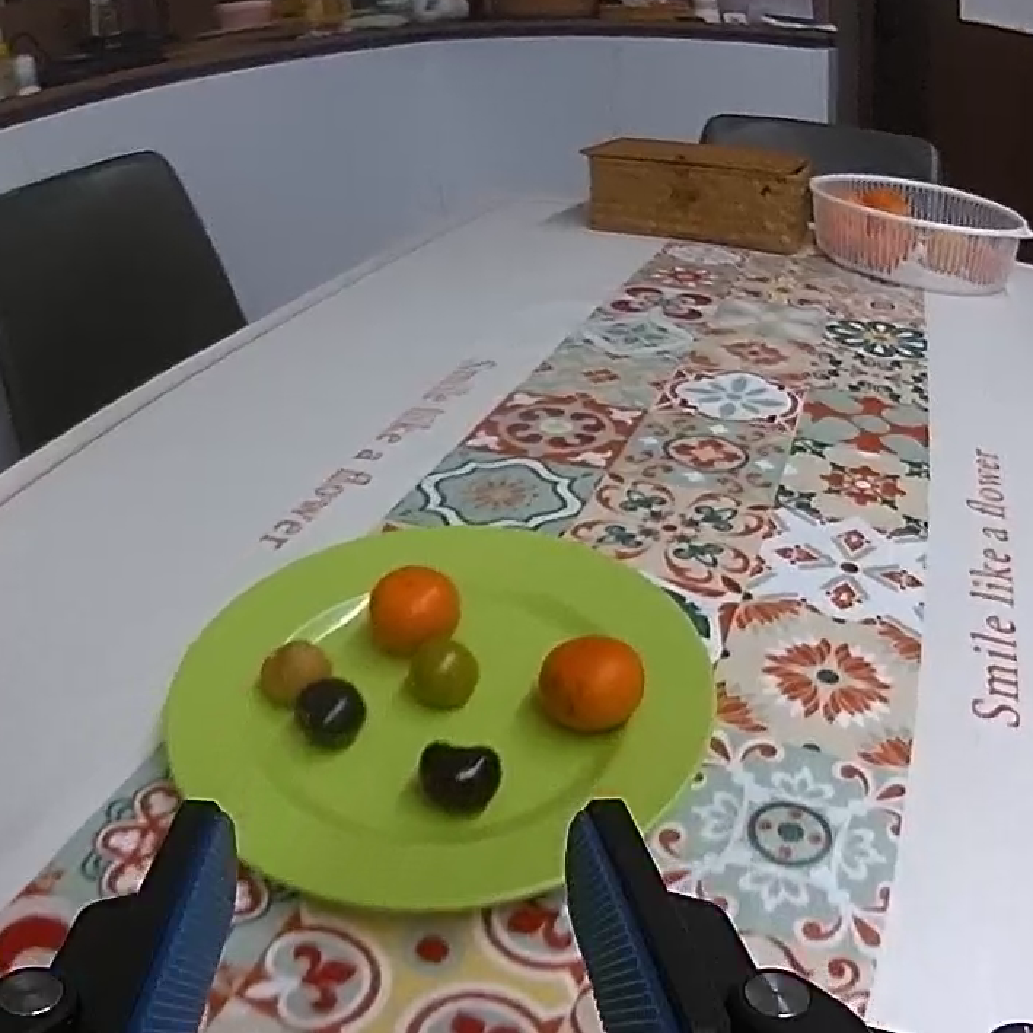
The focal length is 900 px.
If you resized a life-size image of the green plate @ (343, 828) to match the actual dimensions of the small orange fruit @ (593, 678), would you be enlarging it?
no

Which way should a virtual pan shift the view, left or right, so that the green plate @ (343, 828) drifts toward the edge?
right

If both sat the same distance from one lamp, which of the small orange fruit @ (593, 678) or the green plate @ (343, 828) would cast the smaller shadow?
the small orange fruit

